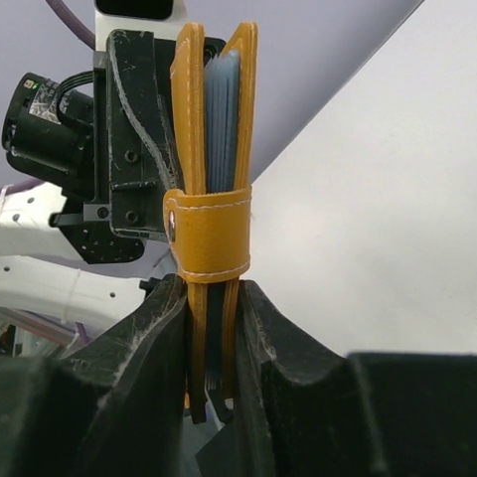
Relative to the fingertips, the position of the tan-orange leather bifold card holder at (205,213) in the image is higher.
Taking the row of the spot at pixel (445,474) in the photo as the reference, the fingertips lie above it.
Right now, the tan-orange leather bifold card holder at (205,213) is 41 mm from the gripper tips.
